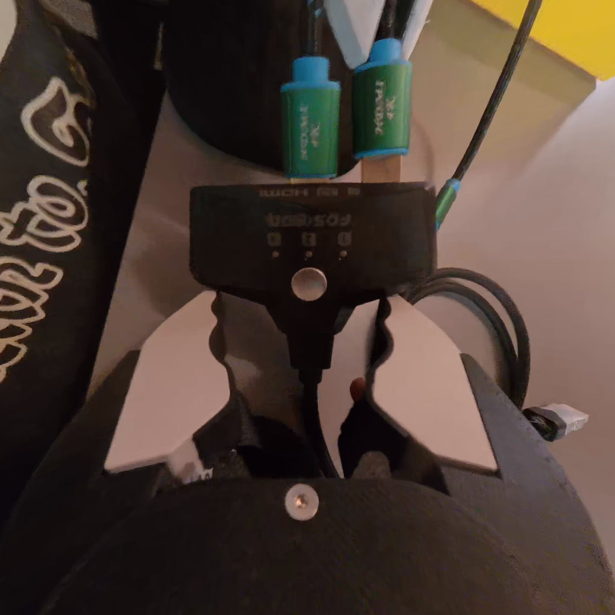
Looking through the camera, point [549, 140] is about 26.1 centimeters away.
Point [487, 13] and point [473, 231] sit about 21.2 centimeters from each other.
When point [487, 13] and point [190, 423] are compared by camera distance, the farther is point [487, 13].
The depth offset of point [94, 144] relative to point [489, 379] is 5.2 centimeters.
From where the picture was taken, point [313, 434] is about 14.7 centimeters away.
The camera sees point [473, 231] at a depth of 21.3 centimeters.
The straight-line distance between point [549, 140] and point [94, 144] is 35.4 centimeters.
